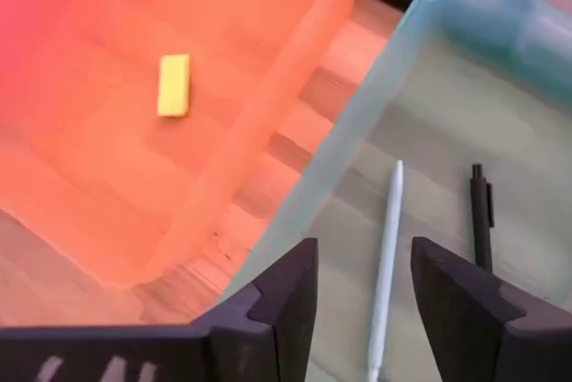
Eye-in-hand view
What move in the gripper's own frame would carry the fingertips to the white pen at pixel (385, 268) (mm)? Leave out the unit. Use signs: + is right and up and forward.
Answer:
22, -74, 106
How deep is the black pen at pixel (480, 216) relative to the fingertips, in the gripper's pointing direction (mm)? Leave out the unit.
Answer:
114
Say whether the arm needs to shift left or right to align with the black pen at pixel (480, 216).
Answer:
right
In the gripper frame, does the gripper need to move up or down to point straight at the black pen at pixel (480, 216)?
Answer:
down
